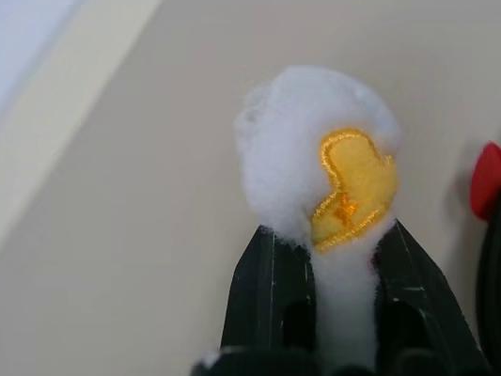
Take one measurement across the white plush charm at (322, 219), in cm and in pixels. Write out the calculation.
Real size ≈ 2.8 cm
Opposite edges: (259, 219), (395, 219)
Apparent size = 395 - 259 = 136 px
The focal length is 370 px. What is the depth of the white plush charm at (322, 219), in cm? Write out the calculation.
Depth = focal length * real size / apparent size = 370 * 2.8 / 136 = 7.6 cm
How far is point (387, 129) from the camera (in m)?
0.098
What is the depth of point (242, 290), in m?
0.064
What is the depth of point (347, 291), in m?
0.069
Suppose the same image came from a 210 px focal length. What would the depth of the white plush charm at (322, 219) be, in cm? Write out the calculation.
Depth = focal length * real size / apparent size = 210 * 2.8 / 136 = 4.3 cm
